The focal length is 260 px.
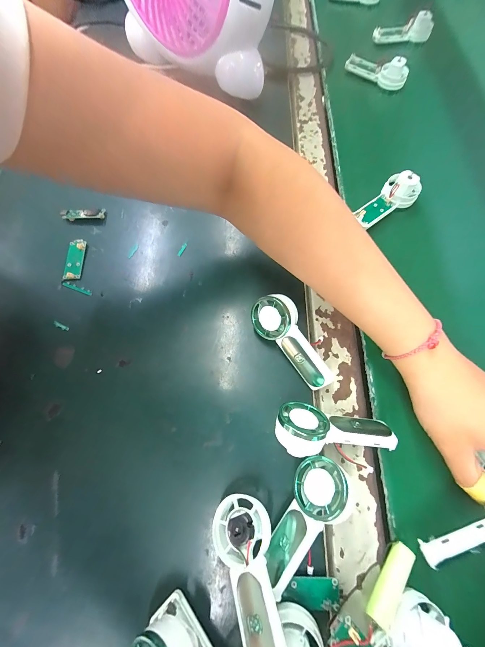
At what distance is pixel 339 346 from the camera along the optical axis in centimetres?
24.5

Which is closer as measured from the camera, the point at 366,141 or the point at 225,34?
the point at 225,34

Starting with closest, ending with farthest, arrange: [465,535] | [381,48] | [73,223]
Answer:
1. [465,535]
2. [73,223]
3. [381,48]

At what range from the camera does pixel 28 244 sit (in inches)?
12.32

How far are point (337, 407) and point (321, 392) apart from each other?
0.018 meters

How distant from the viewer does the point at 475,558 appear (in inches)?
7.76

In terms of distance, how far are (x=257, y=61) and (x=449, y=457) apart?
0.482 metres

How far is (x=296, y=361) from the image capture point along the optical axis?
22.8 cm

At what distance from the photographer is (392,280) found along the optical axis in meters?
0.191

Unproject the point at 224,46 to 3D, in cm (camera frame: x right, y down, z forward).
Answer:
(-2.3, -36.3, 33.7)

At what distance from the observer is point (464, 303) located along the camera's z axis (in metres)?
0.466

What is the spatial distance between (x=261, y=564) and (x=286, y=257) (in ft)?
0.705

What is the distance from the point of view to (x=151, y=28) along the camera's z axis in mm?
360

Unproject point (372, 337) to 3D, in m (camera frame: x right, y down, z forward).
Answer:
(0.106, 0.011, 0.209)

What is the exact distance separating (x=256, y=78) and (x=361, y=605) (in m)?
0.562

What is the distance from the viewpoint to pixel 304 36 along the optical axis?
1.433ft

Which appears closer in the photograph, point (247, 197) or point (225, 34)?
point (247, 197)

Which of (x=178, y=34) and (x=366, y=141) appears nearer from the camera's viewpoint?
(x=178, y=34)

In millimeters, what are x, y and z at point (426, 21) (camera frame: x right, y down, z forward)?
(277, -454, 388)

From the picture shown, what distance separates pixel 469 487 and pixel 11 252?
0.497m

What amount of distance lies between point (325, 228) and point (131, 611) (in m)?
0.338

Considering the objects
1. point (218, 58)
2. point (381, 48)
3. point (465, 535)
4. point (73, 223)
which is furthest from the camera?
point (381, 48)

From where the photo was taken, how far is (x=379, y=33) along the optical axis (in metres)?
0.395
